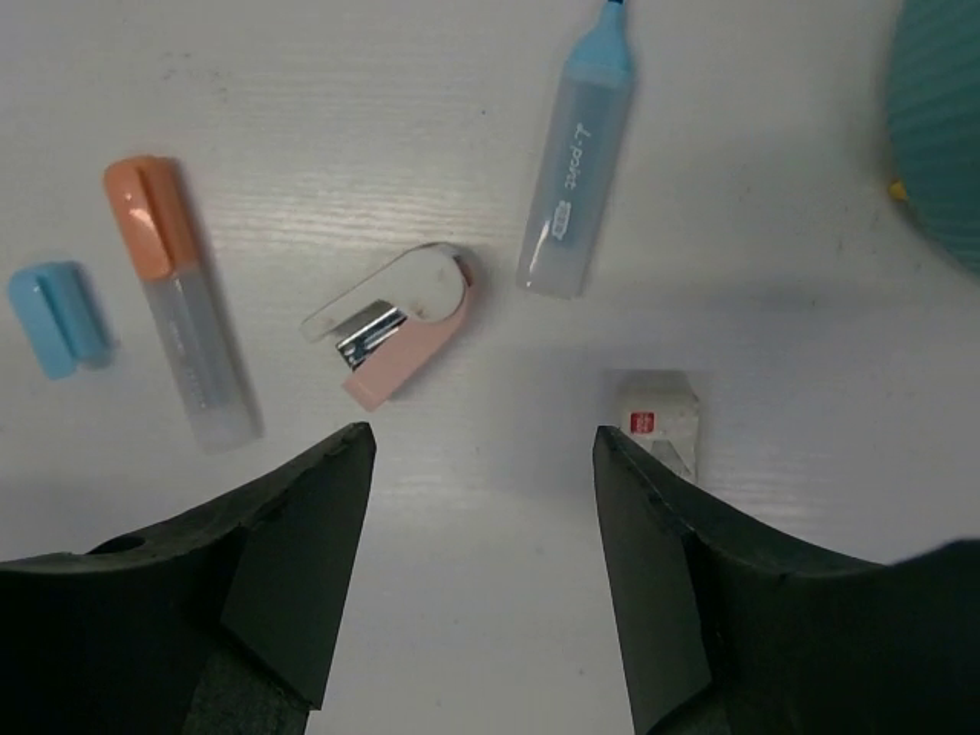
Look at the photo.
Q1. The orange highlighter length? Answer in a sentence.
A1. At full length, the orange highlighter measures close to 4.6 in.

Q2. What is the maximum extent of the blue cap at <52, 305>? Answer in a sentence.
A2. Tip to tip, the blue cap at <52, 305> measures about 1.6 in.

Q3. Does the orange highlighter measure wider than 0.4 in across? Write 1 for yes and 0 for no.
A3. 1

Q4. Guess how far the blue cap at <52, 305> is from the lens. Answer in a sentence.
A4. From where the picture was taken, the blue cap at <52, 305> is about 9.3 in away.

Q5. Let me know the depth of the orange highlighter. Answer in a sentence.
A5. The orange highlighter sits 8.5 in from the camera.

Q6. Say how far the blue cap at <52, 305> is from the orange highlighter at <141, 184>. Answer in a sentence.
A6. In the real scene, the blue cap at <52, 305> and the orange highlighter at <141, 184> are separated by 2.6 in, point to point.

